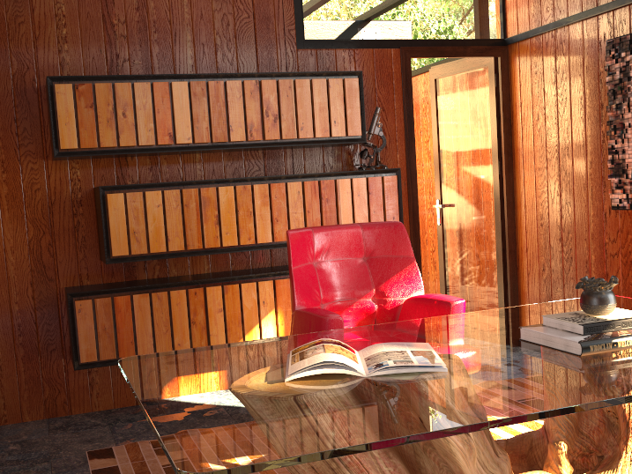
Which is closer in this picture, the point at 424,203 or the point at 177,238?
the point at 177,238

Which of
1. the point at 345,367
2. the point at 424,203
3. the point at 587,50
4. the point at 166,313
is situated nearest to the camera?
the point at 345,367

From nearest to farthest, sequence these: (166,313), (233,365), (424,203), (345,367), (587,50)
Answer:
(345,367)
(233,365)
(166,313)
(587,50)
(424,203)

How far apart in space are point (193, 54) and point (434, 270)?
2.72 meters

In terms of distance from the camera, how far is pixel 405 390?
1859 millimetres

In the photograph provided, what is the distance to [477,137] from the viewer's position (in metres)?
5.21

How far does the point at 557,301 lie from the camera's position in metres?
2.99

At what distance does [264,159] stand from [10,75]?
1406 millimetres

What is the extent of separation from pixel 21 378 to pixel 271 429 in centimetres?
284

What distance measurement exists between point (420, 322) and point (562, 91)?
7.68ft

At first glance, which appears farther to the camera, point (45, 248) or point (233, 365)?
point (45, 248)

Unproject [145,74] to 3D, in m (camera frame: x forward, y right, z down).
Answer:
(3.91, -0.85, -0.81)

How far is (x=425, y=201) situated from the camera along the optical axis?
20.2ft

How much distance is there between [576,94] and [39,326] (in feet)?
10.4

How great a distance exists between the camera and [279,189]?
13.6 ft

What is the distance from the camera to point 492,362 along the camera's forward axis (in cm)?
209

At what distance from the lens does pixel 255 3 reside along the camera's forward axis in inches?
173

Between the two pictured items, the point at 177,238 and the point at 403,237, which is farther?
the point at 177,238

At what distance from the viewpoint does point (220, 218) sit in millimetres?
4055

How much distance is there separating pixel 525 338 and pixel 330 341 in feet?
1.92

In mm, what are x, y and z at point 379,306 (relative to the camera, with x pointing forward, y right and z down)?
(3452, 280, 306)

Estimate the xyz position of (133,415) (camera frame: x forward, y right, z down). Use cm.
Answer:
(406, -96, 94)

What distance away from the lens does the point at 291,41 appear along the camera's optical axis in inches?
176
